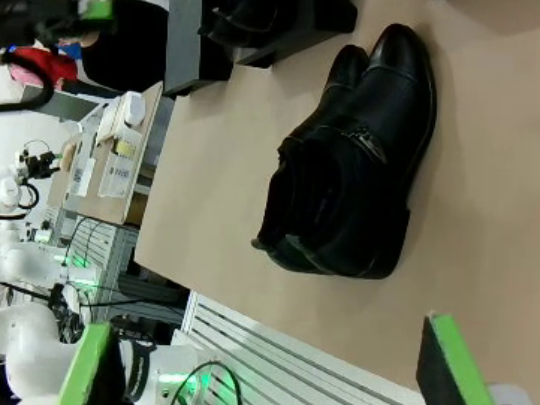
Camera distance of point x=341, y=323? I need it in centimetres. ~55.1 cm
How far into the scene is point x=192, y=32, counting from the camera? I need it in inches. ~40.6 in
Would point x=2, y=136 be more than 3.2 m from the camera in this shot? yes
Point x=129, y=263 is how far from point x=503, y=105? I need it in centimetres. ~194.7 cm
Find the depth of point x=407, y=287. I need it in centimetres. ~48.6 cm
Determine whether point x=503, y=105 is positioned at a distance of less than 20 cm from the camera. no
